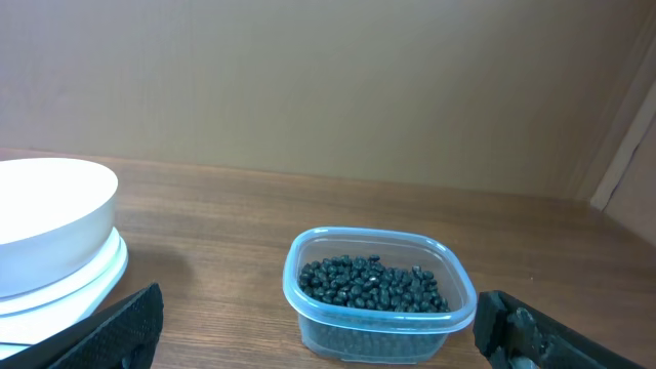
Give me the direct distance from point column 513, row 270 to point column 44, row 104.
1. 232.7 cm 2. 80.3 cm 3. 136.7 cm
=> 2
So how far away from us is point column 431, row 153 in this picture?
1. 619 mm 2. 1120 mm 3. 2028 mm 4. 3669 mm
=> 1
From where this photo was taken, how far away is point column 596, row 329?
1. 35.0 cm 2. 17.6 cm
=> 1
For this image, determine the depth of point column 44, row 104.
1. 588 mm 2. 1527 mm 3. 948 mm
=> 1
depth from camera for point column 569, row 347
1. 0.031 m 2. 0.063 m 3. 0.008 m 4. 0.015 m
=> 2
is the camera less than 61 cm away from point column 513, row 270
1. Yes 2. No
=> 1
